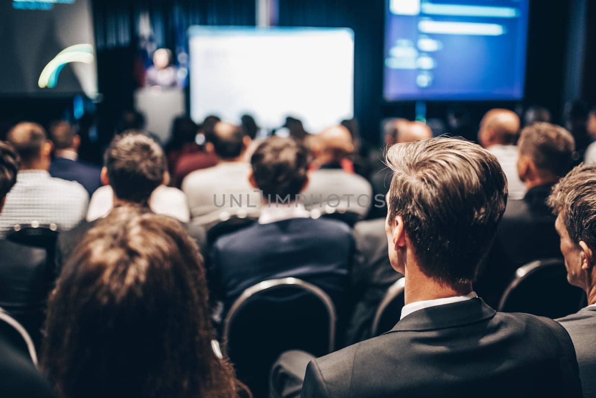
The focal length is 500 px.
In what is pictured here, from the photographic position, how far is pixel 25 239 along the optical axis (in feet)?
6.98

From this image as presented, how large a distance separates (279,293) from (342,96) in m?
6.71

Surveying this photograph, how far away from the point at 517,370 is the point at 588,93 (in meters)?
8.75

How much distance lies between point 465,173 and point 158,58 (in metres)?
6.57

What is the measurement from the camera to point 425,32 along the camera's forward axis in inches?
302

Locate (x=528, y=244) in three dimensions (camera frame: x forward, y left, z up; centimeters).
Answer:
(214, -98, -20)

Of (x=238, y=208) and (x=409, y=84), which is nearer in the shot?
(x=238, y=208)

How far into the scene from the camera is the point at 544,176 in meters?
2.42

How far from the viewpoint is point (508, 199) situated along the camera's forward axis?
2404 mm

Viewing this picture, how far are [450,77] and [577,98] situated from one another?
7.25 ft

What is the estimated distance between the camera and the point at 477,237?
3.27 ft

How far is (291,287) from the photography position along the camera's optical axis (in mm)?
1714

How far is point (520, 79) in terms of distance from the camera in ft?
27.1

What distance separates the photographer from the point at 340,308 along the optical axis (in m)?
2.05

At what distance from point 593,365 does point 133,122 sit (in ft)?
16.4

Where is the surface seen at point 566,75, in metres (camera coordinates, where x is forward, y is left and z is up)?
(8.62, -4.60, 2.12)

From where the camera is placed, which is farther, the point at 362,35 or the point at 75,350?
the point at 362,35

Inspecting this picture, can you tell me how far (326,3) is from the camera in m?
8.32

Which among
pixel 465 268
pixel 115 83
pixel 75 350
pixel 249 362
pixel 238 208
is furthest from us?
pixel 115 83

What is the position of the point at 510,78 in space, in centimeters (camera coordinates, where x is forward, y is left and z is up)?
(827, -350, 197)

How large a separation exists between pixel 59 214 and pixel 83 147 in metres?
2.86

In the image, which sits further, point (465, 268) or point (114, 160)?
point (114, 160)

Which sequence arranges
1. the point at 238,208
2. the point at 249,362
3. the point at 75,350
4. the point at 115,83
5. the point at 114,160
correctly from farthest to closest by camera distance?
the point at 115,83 > the point at 238,208 > the point at 114,160 > the point at 249,362 > the point at 75,350
